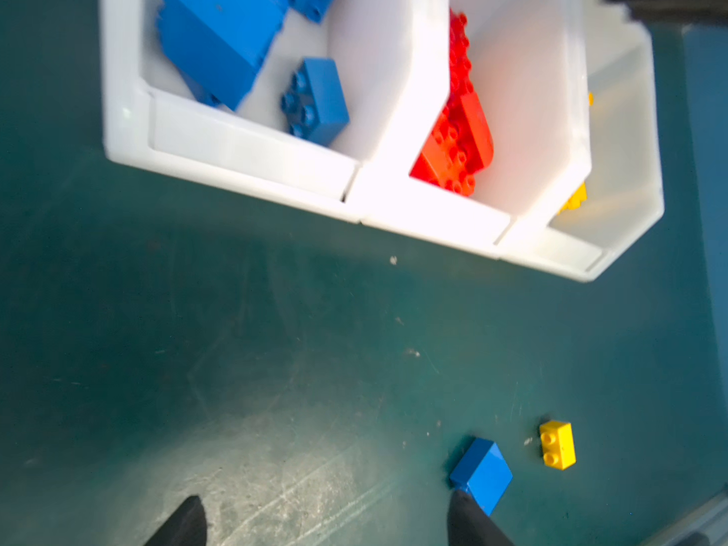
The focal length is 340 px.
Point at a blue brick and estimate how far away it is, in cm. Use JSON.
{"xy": [312, 103], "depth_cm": 17.2}
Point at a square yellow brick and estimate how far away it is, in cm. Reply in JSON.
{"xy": [556, 430], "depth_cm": 27.7}
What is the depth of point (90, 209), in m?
0.149
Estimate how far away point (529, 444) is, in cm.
27.9
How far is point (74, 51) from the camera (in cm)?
15.1
